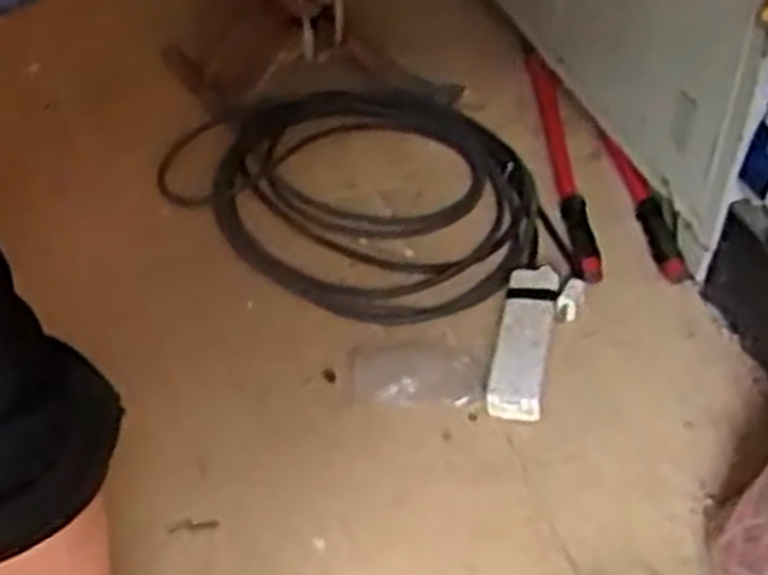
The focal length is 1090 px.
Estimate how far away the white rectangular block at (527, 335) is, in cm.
114.5
